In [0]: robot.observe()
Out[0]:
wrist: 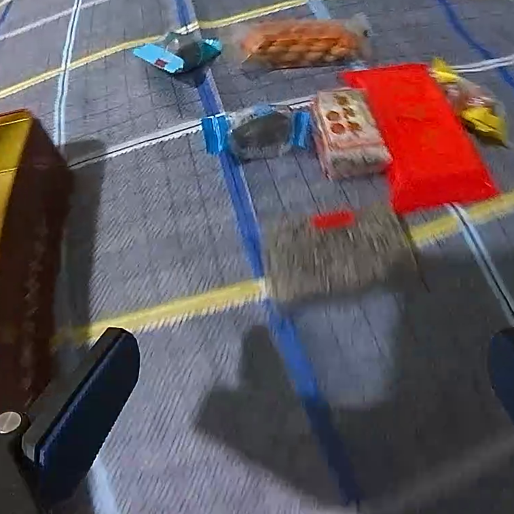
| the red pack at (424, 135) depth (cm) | 21.9 |
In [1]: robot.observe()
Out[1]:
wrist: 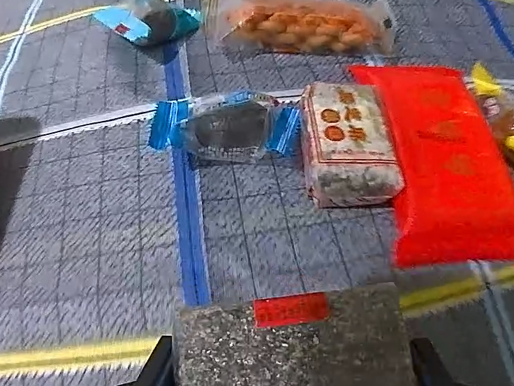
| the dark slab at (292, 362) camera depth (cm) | 9.6 |
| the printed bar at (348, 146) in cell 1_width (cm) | 3.3 |
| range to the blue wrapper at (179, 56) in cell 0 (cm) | 24.4 |
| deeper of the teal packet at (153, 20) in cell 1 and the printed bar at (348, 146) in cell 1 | teal packet |
